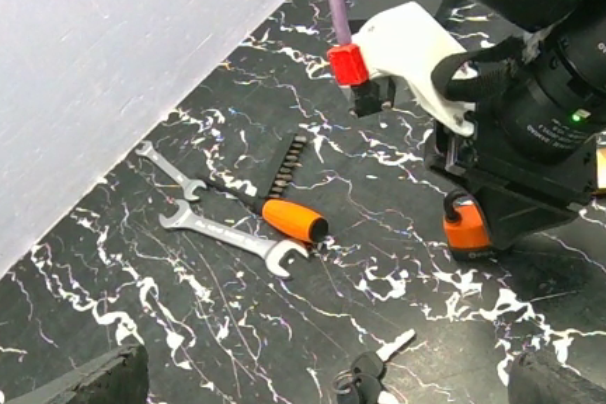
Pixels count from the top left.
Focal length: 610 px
Which half of the picture would contain the orange padlock, right or left, after a flip that keeps the left and right edges where they are?
right
Suppose a detector swapped the horizontal pixel positions of the key at (369, 365) and the orange padlock, with x growing rightward. Would the x-value it gives the key at (369, 365) be too large or too small?
too large
